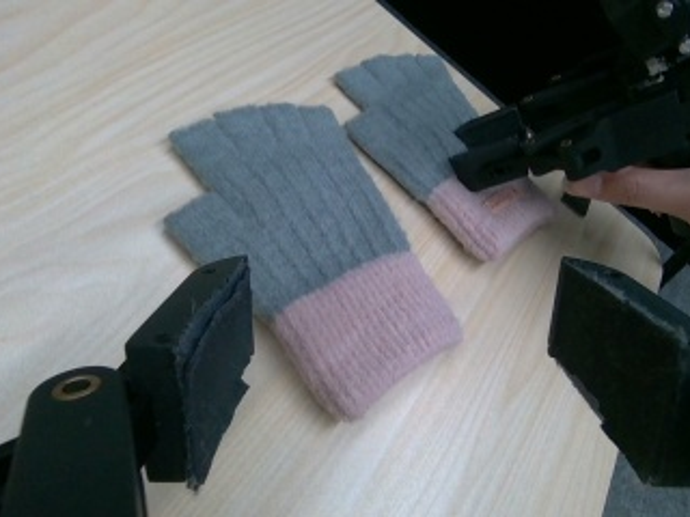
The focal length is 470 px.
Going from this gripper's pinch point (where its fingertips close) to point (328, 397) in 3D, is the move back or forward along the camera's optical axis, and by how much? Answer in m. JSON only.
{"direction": "forward", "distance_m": 0.068}

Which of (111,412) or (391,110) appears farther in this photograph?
(391,110)

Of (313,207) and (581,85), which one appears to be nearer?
(313,207)

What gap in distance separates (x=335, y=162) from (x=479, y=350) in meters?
0.123

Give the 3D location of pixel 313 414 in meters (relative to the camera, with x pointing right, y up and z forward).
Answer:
(-0.013, -0.064, 0.191)

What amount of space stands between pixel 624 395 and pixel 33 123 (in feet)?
0.787

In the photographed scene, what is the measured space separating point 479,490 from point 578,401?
81 millimetres

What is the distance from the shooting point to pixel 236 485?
0.169m

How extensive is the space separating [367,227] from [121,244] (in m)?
0.110

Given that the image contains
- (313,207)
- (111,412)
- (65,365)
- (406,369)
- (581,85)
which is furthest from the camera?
(581,85)

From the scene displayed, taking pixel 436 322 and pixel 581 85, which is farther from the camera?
pixel 581 85

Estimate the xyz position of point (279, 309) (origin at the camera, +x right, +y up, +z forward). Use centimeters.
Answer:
(-2.6, -2.0, 19.1)

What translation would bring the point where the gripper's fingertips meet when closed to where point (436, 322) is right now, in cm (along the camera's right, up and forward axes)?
(2.8, -2.1, 9.7)

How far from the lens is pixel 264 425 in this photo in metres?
0.182

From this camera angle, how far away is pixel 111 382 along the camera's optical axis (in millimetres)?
68

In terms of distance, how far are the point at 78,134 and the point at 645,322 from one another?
22.8 centimetres

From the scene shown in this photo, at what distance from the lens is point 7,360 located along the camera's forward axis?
0.536 feet

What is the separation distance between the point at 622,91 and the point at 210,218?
218 millimetres

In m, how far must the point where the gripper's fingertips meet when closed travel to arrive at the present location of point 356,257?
0.107

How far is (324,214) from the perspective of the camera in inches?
8.93

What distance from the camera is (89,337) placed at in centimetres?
17.6

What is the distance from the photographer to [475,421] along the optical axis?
0.705 ft

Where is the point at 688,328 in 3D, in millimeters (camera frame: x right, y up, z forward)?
(52, -11, 68)

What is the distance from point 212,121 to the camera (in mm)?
234

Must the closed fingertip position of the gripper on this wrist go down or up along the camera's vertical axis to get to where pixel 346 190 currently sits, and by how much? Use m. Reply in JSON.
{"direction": "up", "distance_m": 0.042}

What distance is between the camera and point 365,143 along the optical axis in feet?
0.865

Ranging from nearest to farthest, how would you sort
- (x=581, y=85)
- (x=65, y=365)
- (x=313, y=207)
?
(x=65, y=365)
(x=313, y=207)
(x=581, y=85)
